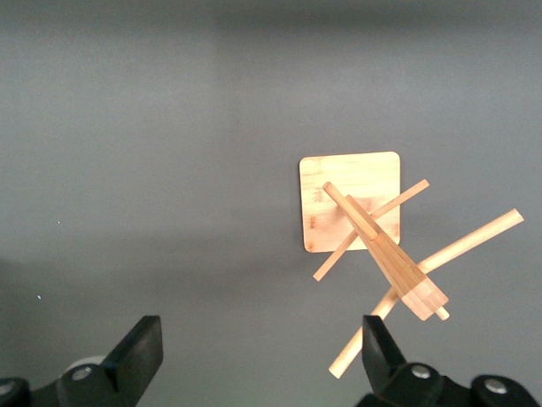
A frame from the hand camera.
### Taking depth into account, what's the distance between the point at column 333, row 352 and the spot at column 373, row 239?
Around 14.7 in

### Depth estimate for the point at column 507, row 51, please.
Around 20.4 in

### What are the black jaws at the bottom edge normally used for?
They are used for gripping and picking up objects.

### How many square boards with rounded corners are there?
Just one.

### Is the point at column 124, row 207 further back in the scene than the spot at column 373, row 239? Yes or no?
Yes

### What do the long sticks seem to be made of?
Light-coloured wood.

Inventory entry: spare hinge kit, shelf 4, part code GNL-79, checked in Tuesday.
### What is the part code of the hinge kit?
The hinge kit's part code is GNL-79.

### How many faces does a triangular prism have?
A triangular prism has five faces.

